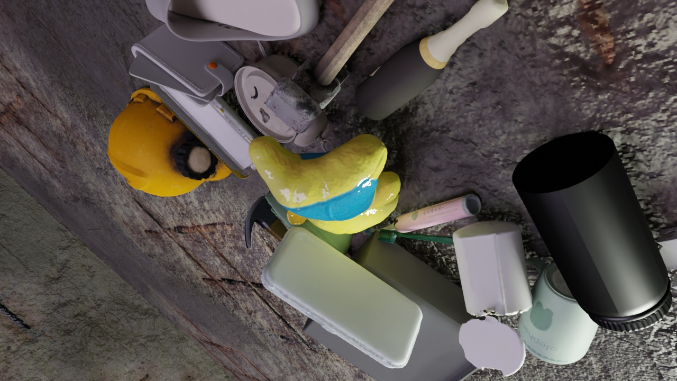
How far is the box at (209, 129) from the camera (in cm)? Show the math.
Opposite edges: (155, 83), (247, 176)
True size parallel to the image plane ≈ 19.6 cm
Size in pixels = sqrt((247 - 155)^2 + (176 - 83)^2) = 131 px
Focal length ≈ 490 px
Depth = focal length * true size / size in pixels = 490 * 19.6 / 131 = 73.3 cm
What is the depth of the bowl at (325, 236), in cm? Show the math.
Opposite edges: (266, 198), (350, 242)
True size parallel to the image plane ≈ 14.1 cm
Size in pixels = sqrt((350 - 266)^2 + (242 - 198)^2) = 95 px
Depth = focal length * true size / size in pixels = 490 * 14.1 / 95 = 72.7 cm
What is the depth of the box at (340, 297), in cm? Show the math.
Opposite edges: (273, 252), (414, 346)
True size parallel to the image plane ≈ 22.1 cm
Size in pixels = sqrt((414 - 273)^2 + (346 - 252)^2) = 169 px
Depth = focal length * true size / size in pixels = 490 * 22.1 / 169 = 64.1 cm
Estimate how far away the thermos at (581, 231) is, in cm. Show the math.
Opposite edges: (551, 140), (644, 328)
True size parallel to the image plane ≈ 19.7 cm
Size in pixels = sqrt((644 - 551)^2 + (328 - 140)^2) = 210 px
Depth = focal length * true size / size in pixels = 490 * 19.7 / 210 = 46.0 cm
